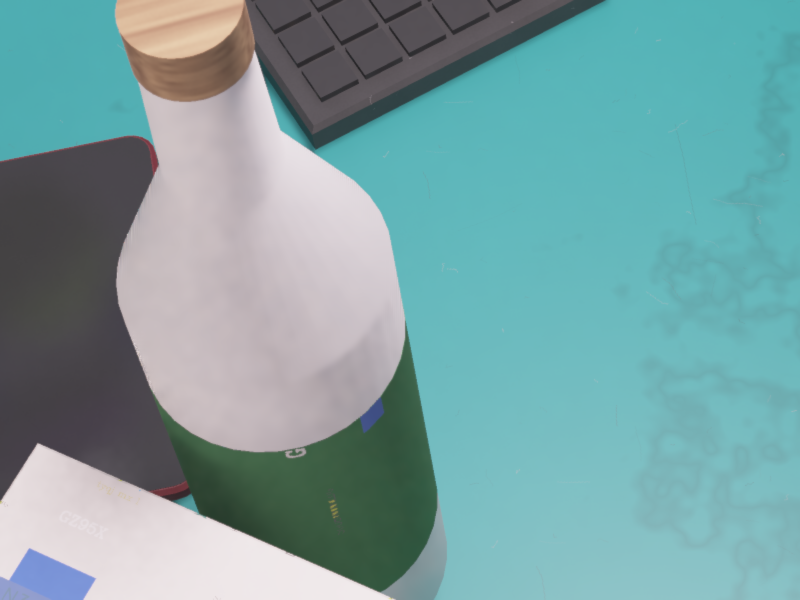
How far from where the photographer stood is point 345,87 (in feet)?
2.891

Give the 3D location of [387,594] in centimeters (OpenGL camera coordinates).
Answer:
(-0.4, -9.4, -75.2)

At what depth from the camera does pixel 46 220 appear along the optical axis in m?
0.873

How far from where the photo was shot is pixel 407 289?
2.794 feet

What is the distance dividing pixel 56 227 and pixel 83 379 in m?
0.067

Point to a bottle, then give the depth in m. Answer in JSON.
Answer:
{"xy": [272, 316], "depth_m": 0.609}

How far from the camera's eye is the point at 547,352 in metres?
0.833

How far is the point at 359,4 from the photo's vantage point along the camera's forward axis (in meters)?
0.899

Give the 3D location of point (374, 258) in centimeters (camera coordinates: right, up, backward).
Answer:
(-0.7, 1.1, -62.9)

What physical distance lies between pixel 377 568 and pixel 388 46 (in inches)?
9.31

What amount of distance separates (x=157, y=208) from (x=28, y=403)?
0.811 ft

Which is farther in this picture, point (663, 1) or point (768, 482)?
point (663, 1)

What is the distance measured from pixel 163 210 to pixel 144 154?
0.943 feet

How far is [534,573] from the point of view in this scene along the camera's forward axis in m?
0.789

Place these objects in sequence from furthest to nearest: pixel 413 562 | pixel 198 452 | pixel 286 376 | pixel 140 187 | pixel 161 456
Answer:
pixel 140 187 → pixel 161 456 → pixel 413 562 → pixel 198 452 → pixel 286 376

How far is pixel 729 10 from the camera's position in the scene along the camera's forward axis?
2.959 feet

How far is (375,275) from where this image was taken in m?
0.629

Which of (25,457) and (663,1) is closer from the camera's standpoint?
(25,457)
